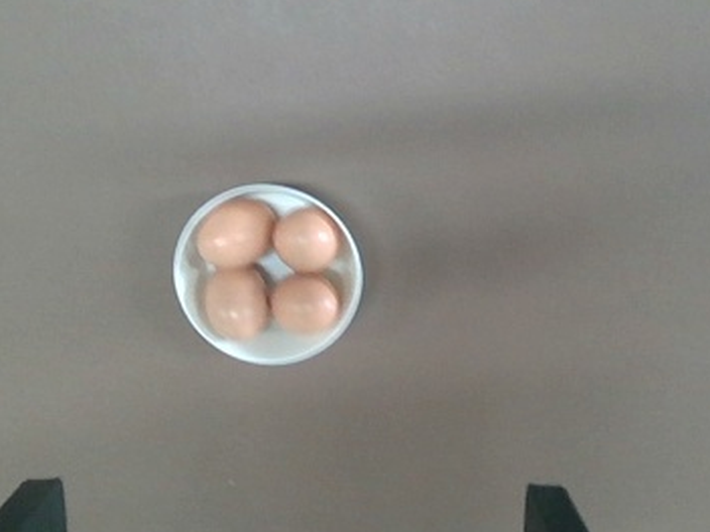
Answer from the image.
Relative to the camera, the egg at pixel column 232, row 240 sits at a depth of 488 millimeters.
The breadth of the egg at pixel column 232, row 240 is about 45 millimeters.
